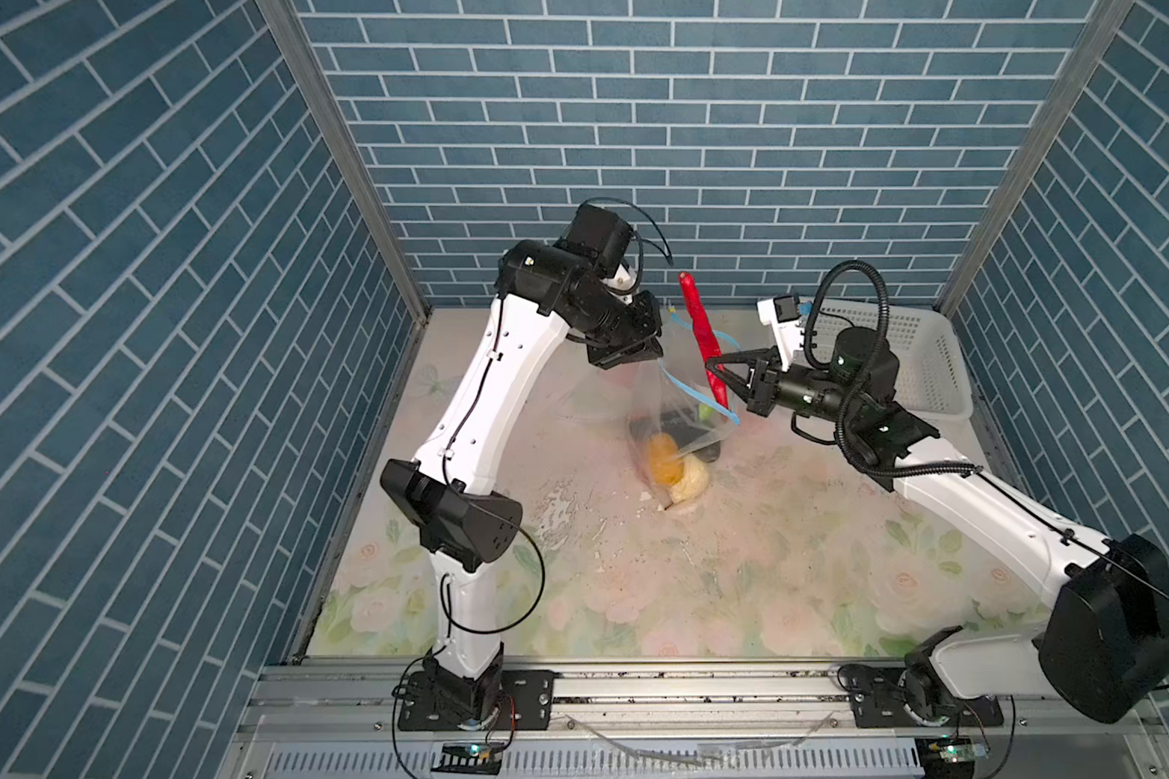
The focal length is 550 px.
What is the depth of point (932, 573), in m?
0.88
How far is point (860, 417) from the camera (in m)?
0.61
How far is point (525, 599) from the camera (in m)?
0.84
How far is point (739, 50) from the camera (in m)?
0.85
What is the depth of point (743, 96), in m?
0.90
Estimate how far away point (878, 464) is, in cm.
59.6
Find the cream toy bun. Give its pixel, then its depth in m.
(694, 479), 0.902 m
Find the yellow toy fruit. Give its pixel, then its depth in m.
(664, 462), 0.862 m
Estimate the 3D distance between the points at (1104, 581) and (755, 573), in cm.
48.4
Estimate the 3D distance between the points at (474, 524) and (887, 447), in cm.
42.3
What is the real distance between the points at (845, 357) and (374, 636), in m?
0.78
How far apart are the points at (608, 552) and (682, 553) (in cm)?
12.0
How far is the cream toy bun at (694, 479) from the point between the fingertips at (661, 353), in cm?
25.8
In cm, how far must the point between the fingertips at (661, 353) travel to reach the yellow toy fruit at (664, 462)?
20.1
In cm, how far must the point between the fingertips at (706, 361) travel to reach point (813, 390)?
14.5
